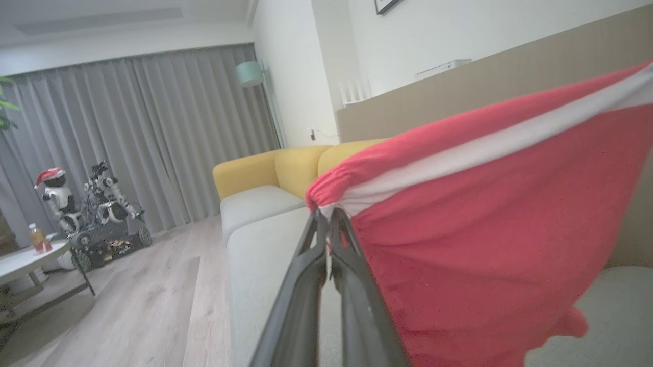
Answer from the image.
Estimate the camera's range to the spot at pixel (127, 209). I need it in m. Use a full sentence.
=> The depth of the spot at pixel (127, 209) is 2.59 m.
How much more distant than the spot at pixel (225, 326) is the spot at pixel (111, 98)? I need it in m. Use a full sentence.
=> The distance from the camera to the spot at pixel (111, 98) minus the distance to the spot at pixel (225, 326) comes out to 1.60 m.
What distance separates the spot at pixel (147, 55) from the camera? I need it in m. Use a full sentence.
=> Along the camera's viewing axis, the spot at pixel (147, 55) is 2.82 m out.
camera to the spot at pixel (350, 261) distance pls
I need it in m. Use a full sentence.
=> The camera is separated from the spot at pixel (350, 261) by 0.08 m.
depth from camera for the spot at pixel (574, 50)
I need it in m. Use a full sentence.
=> The spot at pixel (574, 50) appears at a camera distance of 0.56 m.
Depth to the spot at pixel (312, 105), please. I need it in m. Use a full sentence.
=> Seen from the camera, the spot at pixel (312, 105) lies at a depth of 2.07 m.
